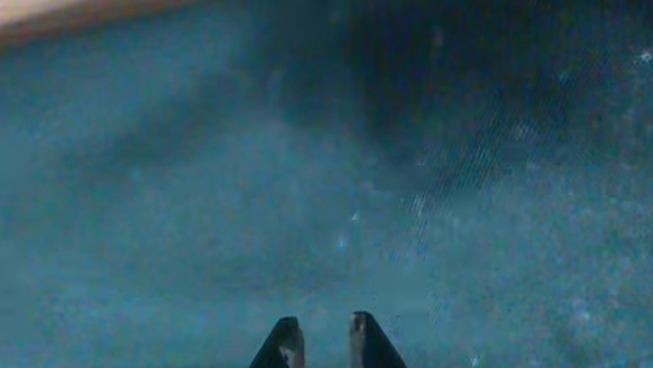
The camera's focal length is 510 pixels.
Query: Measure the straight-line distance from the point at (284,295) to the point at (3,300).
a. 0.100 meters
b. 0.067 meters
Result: a
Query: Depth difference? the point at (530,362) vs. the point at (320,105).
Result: 0.021 meters
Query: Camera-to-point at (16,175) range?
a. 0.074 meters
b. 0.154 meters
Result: b
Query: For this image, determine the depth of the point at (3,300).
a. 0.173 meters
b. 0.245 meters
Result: a
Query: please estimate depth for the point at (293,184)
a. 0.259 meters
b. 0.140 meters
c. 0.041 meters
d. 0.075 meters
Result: b
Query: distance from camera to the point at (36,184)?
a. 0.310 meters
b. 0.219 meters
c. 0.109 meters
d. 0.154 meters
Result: d
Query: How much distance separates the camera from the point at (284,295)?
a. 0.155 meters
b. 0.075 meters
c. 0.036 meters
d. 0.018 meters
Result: a
